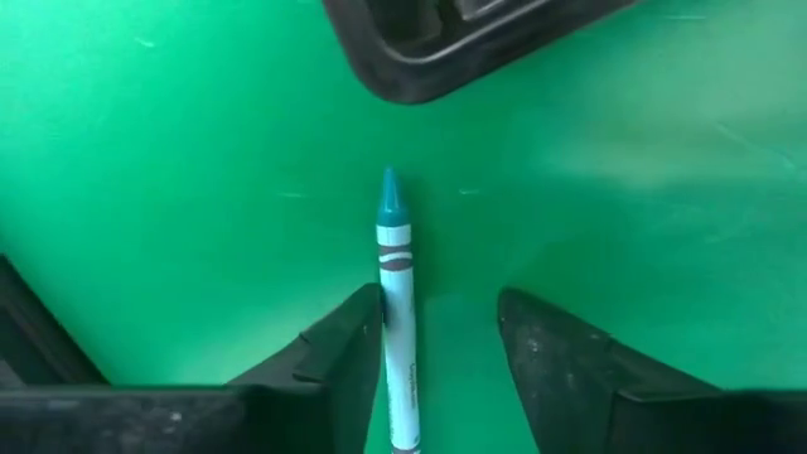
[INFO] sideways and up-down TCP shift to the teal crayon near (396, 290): left 1.3 centimetres, then up 0.8 centimetres
